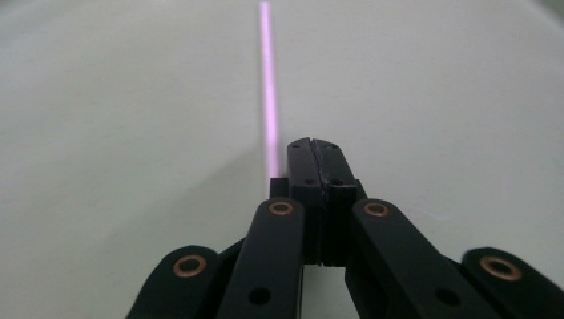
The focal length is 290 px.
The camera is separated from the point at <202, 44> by 11.9 centimeters.
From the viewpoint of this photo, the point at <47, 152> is 9.5 centimeters away.
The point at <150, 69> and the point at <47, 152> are 4.5 centimeters apart.
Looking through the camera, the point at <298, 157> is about 8.9 centimeters away.
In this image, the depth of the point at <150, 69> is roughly 11.1 centimeters.
